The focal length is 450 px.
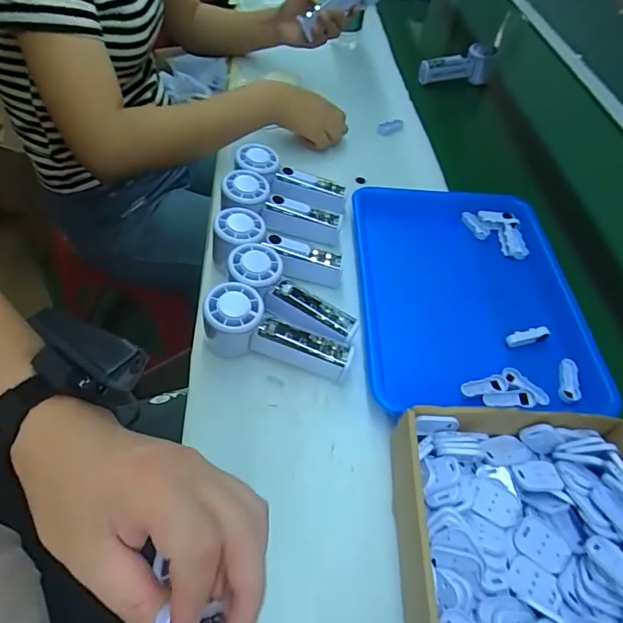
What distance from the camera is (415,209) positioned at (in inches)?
24.29

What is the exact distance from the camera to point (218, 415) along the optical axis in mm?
434

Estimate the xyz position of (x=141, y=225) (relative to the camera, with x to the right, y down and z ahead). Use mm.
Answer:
(-316, -160, 826)

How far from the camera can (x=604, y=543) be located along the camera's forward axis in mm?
336

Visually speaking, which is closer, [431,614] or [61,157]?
[431,614]

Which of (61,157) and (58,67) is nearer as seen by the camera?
(58,67)

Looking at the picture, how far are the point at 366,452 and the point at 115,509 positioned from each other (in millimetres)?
246

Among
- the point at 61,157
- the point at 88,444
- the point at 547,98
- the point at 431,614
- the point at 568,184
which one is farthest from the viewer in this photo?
the point at 568,184

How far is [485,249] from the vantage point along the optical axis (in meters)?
0.616

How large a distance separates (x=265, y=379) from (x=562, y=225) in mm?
1223

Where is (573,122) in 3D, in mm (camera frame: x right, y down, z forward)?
(668, -483, 1136)

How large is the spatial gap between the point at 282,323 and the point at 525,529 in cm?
27.1

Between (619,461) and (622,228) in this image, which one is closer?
(619,461)

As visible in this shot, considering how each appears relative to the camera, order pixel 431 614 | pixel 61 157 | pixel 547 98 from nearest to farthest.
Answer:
pixel 431 614 < pixel 61 157 < pixel 547 98

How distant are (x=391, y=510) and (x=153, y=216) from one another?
681 millimetres

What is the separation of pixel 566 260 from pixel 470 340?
3.087 ft

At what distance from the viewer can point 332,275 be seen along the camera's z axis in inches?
20.33

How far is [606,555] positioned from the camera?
0.330m

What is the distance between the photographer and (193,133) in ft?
1.905

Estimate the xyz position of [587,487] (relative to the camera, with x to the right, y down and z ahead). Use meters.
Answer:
(0.222, 0.142, 0.359)

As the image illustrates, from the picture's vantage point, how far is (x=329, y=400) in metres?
0.442

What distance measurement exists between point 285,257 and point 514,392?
0.924 feet

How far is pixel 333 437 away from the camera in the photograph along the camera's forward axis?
0.419m
